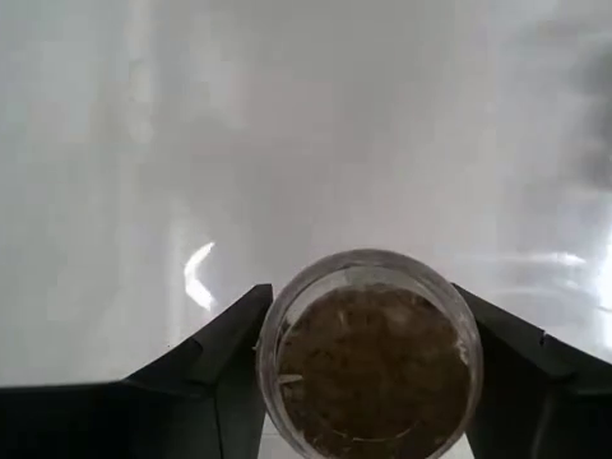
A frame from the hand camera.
Q1. Tell me how far into the scene the small spice jar at x=370, y=357 sits, measured from the camera.
A1. Its depth is about 3.2in.

Q2. What distance is pixel x=415, y=300 from the camera at?
A2. Roughly 3.2in.

Q3. For pixel x=518, y=181 and pixel x=120, y=38, which is farther from the camera?
A3. Pixel x=518, y=181 is more distant.

Q4. Which is the far one, pixel x=362, y=406 or pixel x=269, y=221?
A4. I'd go with pixel x=269, y=221.

Q5. Give me the depth of pixel x=471, y=244.
A5. Close to 12.0in.

Q6. Camera distance of pixel x=390, y=68?
A6. 10.5in.

